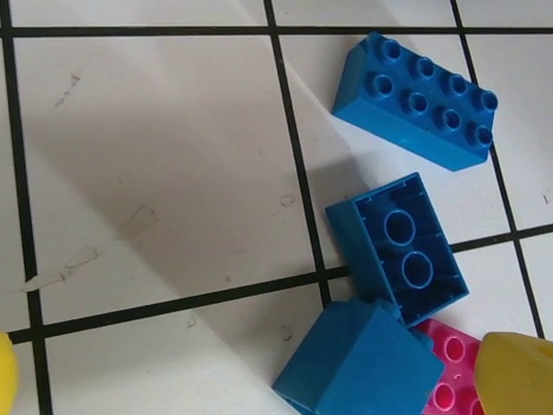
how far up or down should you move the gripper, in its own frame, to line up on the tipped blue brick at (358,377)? Down by 42 millimeters.
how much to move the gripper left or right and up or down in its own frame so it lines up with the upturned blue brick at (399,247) Right by 57 millimeters, then down by 23 millimeters.
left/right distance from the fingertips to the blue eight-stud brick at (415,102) Right by 67 millimeters.
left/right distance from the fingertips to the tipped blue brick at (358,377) Right by 35 millimeters.
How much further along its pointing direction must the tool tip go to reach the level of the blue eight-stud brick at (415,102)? Approx. 109 millimeters.
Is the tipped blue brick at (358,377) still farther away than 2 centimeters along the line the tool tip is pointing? Yep.
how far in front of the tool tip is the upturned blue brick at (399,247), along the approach Approx. 72 millimeters.
